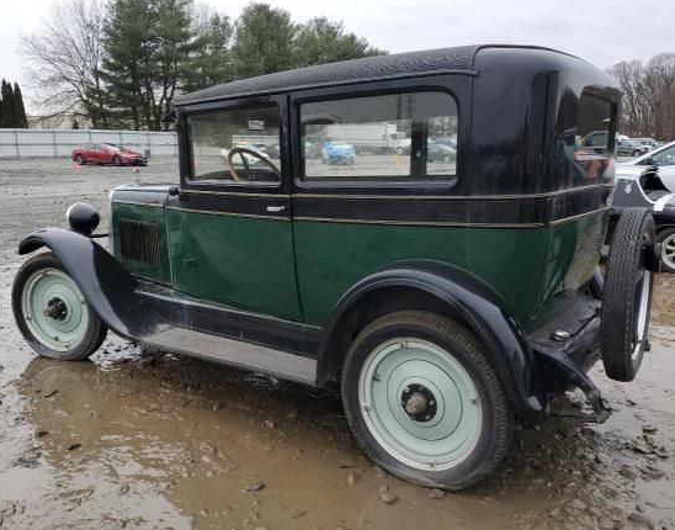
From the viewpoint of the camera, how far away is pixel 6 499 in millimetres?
2556

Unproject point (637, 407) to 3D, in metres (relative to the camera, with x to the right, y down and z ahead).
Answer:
(1.86, 0.88, 3.49)

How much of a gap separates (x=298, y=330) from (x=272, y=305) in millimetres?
242

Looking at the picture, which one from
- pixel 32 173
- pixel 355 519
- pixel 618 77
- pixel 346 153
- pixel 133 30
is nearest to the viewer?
pixel 355 519

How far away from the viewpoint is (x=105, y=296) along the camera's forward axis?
151 inches

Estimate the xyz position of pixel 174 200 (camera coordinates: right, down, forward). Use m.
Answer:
(-1.09, -0.43, 3.77)

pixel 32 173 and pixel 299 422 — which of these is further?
pixel 32 173

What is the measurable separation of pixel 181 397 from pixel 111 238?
5.05 ft

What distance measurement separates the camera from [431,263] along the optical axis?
2.64 metres

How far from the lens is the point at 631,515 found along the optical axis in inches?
95.6

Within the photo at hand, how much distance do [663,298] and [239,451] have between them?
4939 millimetres

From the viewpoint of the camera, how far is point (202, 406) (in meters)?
3.50

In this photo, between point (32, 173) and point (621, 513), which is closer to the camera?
point (621, 513)

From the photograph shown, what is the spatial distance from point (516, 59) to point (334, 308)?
4.66 ft

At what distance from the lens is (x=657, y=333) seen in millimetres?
4905

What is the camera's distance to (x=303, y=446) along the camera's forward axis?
3035 mm

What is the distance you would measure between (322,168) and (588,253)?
5.07 ft

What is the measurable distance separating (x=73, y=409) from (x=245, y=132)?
1.98m

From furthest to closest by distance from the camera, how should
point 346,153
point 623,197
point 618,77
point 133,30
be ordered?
point 618,77 → point 133,30 → point 623,197 → point 346,153

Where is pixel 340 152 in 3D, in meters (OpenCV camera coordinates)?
(0.02, -0.58, 2.92)

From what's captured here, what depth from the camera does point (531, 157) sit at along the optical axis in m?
2.43

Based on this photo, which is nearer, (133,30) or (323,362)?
(323,362)

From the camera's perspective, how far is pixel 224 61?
43395 mm
